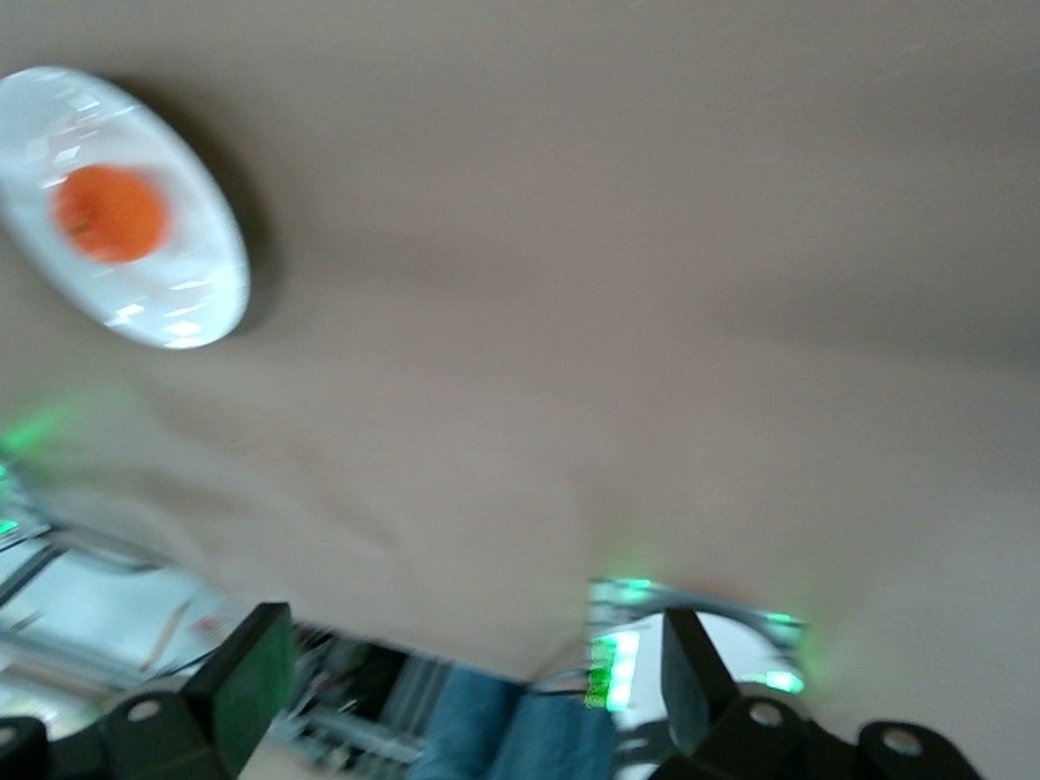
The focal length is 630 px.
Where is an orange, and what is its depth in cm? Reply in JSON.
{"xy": [109, 210], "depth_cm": 47.3}
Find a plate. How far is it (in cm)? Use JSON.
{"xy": [187, 307], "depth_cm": 52.7}
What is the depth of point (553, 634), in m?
0.680
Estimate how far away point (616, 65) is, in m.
0.338
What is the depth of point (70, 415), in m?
0.729
